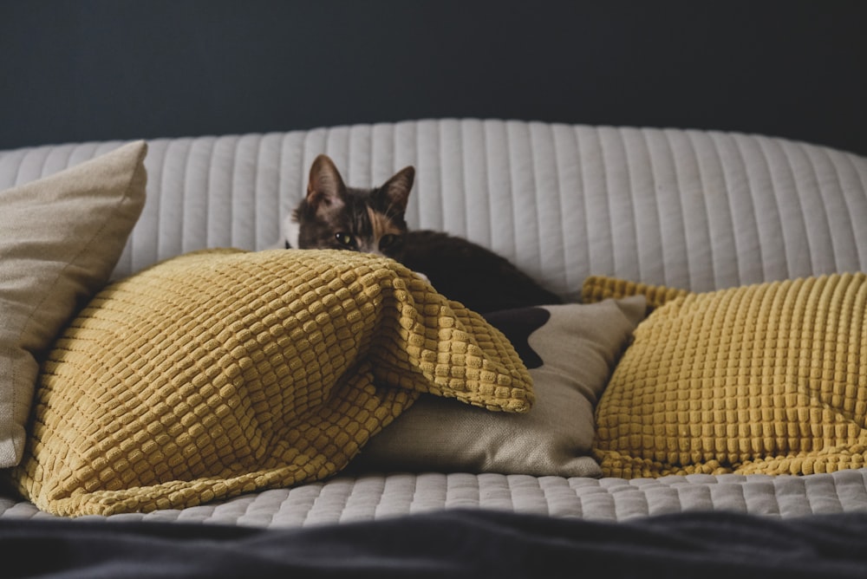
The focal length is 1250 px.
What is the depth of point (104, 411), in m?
0.910
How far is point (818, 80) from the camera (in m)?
1.633
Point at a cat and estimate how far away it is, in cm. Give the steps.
Pixel: (406, 245)
Opposite edges: (307, 196), (559, 302)
Apparent span = sqrt((559 - 307)^2 + (302 - 196)^2) = 273 px
True span ≈ 27.4 cm
Distance from the camera = focal length * true span / apparent span = 1250 * 27.4 / 273 = 125.5 cm
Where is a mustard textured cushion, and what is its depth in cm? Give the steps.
Pixel: (246, 375)
Opposite edges: (34, 427), (485, 323)
Apparent span = sqrt((485 - 34)^2 + (427 - 323)^2) = 463 px
True span ≈ 35.1 cm
Distance from the camera = focal length * true span / apparent span = 1250 * 35.1 / 463 = 94.8 cm
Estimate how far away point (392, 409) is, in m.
0.981
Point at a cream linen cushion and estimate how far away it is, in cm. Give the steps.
Pixel: (535, 433)
Opposite edges: (353, 470), (644, 309)
Apparent span = sqrt((644 - 353)^2 + (470 - 309)^2) = 333 px
True span ≈ 26.6 cm
Distance from the camera = focal length * true span / apparent span = 1250 * 26.6 / 333 = 99.8 cm
